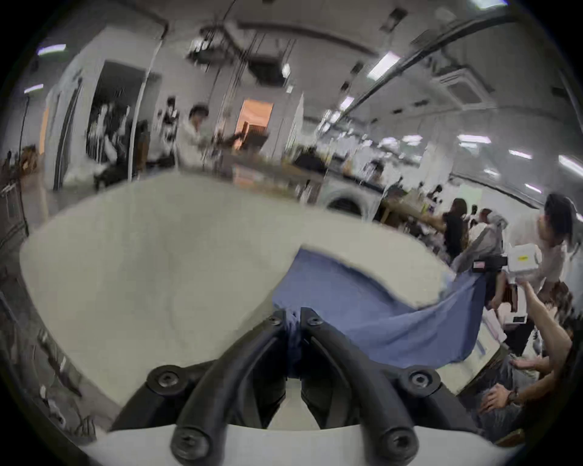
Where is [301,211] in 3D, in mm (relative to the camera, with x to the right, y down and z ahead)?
(54, -118, 931)

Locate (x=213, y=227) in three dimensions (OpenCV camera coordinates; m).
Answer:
(-0.247, -0.021, 0.507)

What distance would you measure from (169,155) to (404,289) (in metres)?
3.950

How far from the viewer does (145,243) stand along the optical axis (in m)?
0.335

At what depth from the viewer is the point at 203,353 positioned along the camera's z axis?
196mm

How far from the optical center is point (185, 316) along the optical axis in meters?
0.237

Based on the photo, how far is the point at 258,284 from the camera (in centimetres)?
36.5

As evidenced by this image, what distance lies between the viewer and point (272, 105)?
500.8 cm

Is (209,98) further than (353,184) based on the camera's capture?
Yes

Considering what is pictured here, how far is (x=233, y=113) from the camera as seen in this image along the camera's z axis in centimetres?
499.4

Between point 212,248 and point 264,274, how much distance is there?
0.153 meters

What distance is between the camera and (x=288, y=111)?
16.855ft

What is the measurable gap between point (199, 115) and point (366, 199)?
6.472 ft

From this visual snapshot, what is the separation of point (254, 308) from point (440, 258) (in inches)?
65.40

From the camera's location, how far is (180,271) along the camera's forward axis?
313 millimetres

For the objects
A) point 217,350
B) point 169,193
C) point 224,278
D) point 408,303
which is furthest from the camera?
point 169,193

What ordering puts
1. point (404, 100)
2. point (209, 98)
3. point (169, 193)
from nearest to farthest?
point (169, 193)
point (209, 98)
point (404, 100)

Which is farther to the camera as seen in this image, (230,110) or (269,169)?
(230,110)

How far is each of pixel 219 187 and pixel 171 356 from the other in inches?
35.35

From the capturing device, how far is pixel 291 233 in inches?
25.13

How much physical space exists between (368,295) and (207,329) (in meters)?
0.391

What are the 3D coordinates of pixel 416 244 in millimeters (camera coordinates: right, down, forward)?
(956, 87, 1105)
